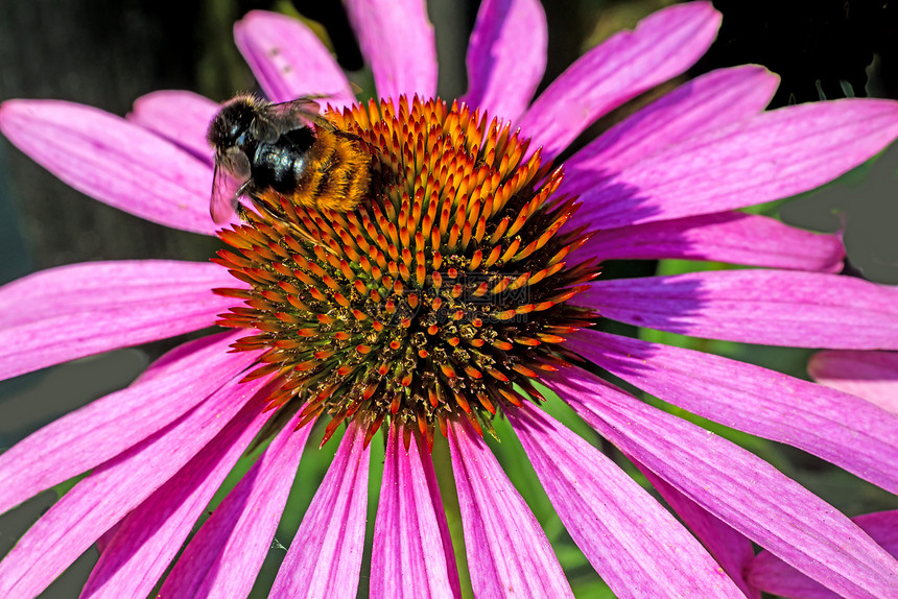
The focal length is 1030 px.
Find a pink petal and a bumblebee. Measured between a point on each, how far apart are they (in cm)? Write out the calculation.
Pink petal: pixel (721, 243), depth ~ 9.8 cm
Bumblebee: pixel (284, 158), depth ~ 8.9 cm
Difference in the image plane ~ 4.1 cm
Depth difference = 9.8 - 8.9 = 0.9 cm
Distance = sqrt(difference in the image plane**2 + depth difference**2) = sqrt(4.1**2 + 0.9**2) = 4.2 cm
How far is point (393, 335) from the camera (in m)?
0.086
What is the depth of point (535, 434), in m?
0.089
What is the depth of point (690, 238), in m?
0.099
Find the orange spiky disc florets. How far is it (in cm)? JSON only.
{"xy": [414, 277], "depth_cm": 8.8}
